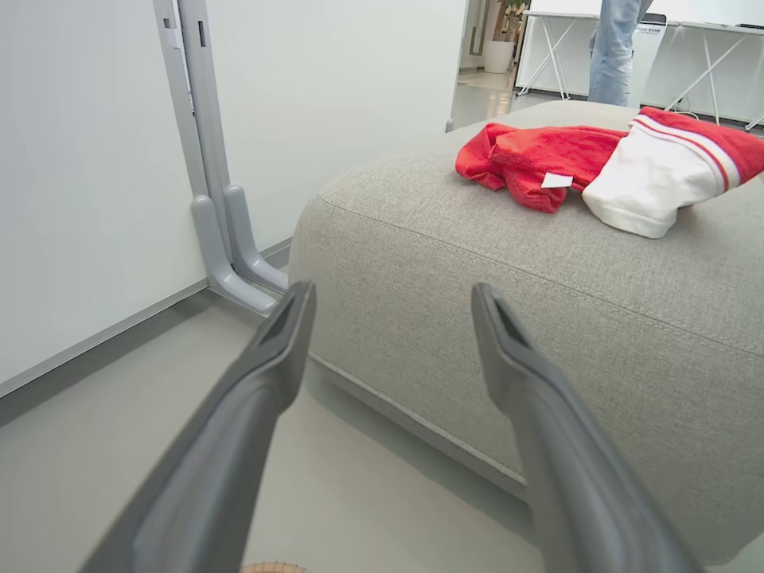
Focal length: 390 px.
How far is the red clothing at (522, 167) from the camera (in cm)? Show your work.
Real size ≈ 14.0 cm
Edge pixels: (456, 166), (600, 170)
Size in the image = √((600 - 456)² + (170 - 166)²) = 144 px
Depth = focal length · real size / size in the image = 390 · 14.0 / 144 = 37.9 cm
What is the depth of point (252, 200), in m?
0.769
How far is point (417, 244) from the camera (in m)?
0.388
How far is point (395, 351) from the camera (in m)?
0.422
